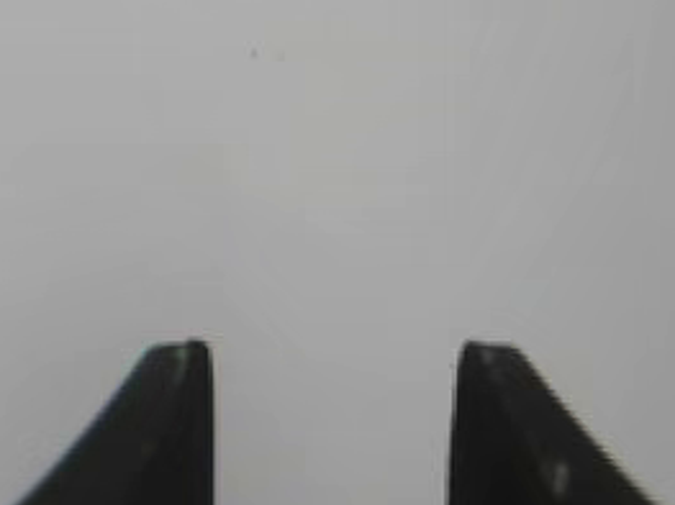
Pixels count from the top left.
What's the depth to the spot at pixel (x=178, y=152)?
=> 38.1 centimetres
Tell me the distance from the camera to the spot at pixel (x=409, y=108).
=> 39.6 centimetres
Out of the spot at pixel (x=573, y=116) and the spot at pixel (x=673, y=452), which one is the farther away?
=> The spot at pixel (x=573, y=116)
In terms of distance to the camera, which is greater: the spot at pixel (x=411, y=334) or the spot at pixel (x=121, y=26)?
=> The spot at pixel (x=121, y=26)
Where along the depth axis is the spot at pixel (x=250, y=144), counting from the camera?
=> 38.4 centimetres
